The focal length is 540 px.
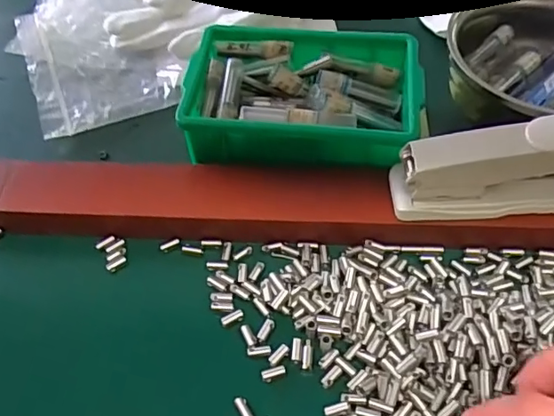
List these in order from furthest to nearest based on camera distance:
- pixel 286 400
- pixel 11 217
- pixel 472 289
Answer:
pixel 11 217
pixel 472 289
pixel 286 400

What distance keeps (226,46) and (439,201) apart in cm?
17.5

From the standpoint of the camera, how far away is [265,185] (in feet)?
1.121

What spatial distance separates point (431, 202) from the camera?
0.307 meters

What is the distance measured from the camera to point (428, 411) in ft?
0.880

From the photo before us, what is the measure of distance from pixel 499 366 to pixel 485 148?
0.359 ft

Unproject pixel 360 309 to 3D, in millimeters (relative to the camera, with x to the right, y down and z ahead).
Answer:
(44, 54, 291)

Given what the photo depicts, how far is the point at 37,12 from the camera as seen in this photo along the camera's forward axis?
0.454 metres

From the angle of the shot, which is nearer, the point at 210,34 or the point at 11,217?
the point at 11,217

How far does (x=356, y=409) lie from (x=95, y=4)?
1.262 ft

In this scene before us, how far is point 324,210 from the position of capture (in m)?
0.329

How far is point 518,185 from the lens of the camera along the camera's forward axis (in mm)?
311

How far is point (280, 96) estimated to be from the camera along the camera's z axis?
0.362 meters

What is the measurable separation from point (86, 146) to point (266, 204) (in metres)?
0.144

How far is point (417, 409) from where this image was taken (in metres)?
0.269

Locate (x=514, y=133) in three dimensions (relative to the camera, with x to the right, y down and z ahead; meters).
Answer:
(0.122, -0.038, 0.285)

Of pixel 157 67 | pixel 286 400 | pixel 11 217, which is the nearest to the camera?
pixel 286 400

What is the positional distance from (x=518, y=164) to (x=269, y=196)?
0.461 feet

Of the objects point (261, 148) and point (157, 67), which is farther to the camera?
point (157, 67)

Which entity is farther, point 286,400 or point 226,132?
point 226,132

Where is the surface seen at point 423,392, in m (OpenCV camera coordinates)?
(0.072, 0.091, 0.271)

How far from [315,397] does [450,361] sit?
0.228 ft

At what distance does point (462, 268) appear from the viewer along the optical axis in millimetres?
316
